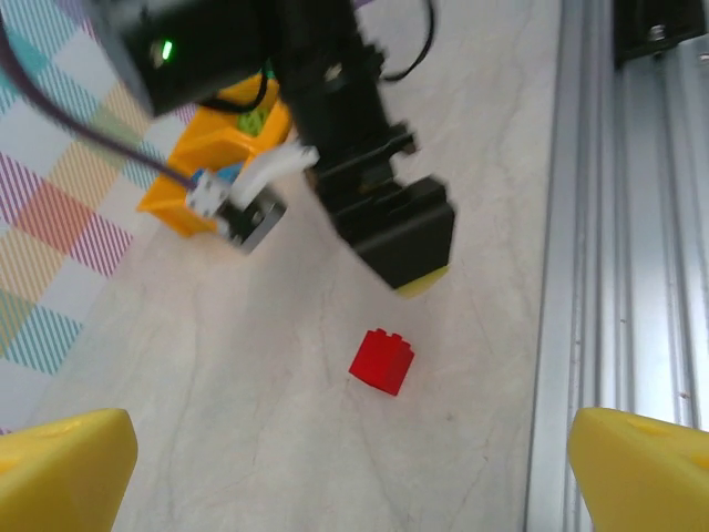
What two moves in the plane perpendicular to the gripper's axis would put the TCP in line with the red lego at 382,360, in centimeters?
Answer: Right 2.7 cm, down 14.1 cm
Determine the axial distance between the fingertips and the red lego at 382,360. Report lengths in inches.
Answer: 8.0 in
